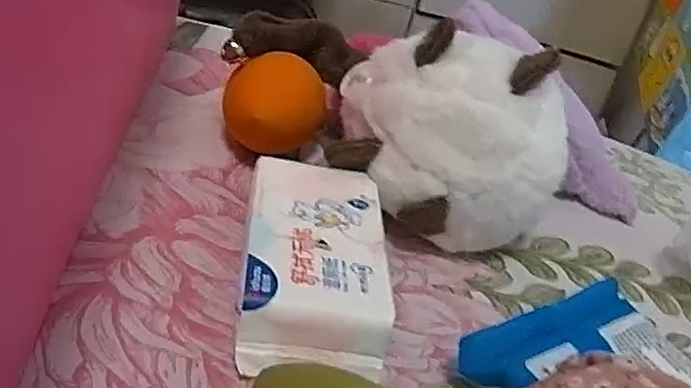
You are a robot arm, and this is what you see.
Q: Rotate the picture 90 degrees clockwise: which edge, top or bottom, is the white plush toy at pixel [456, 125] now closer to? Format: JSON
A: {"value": "bottom"}
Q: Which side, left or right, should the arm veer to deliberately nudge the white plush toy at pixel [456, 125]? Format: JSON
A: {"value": "right"}
